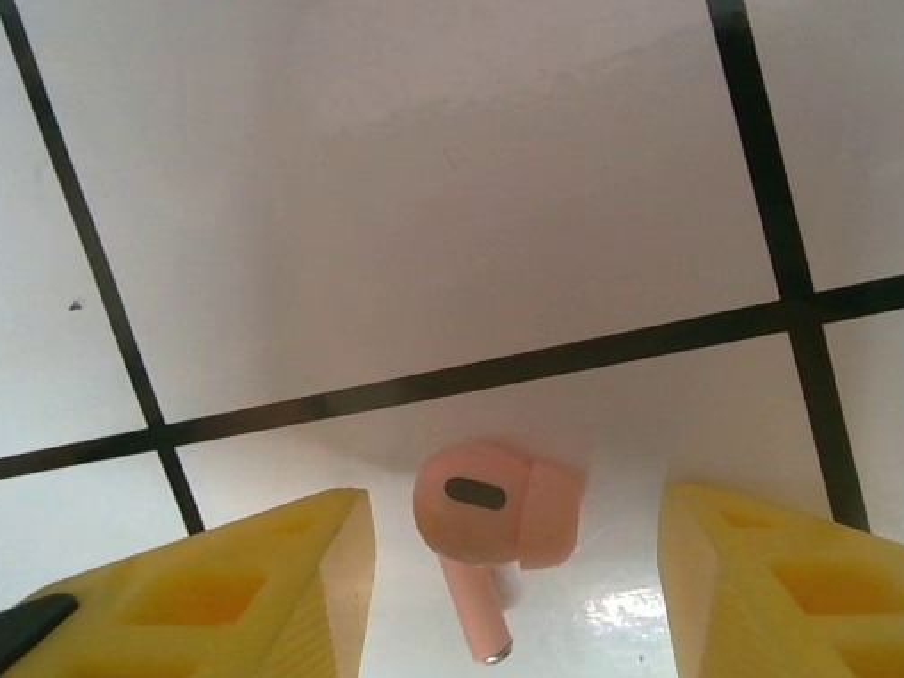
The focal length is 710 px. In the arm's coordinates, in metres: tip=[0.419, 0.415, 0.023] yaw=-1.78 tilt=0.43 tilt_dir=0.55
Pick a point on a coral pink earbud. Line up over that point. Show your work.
Coral pink earbud: at (497, 518)
Spot straight below the gripper: (516, 519)
Error right in the image ≈ -0.003 m
Error up in the image ≈ -0.001 m
Image right, in the arm's axes = (cos(yaw), sin(yaw)) = (cos(-1.78), sin(-1.78)) = (-0.208, -0.978)
Image up, in the arm's axes = (-sin(yaw), cos(yaw)) = (0.978, -0.208)
Move = error right × image right + error up × image up = -0.003 × (-0.208, -0.978) + (-0.001) × (0.978, -0.208) = (0.000, 0.003) m
Target = tip + move = (0.419, 0.415) + (0.000, 0.003) = (0.419, 0.418) m
Distance to move = √(0.000² + 0.003²) = 0.003 m
Lined up to begin with (within 0.02 m)? 0.003 < 0.02, so yes
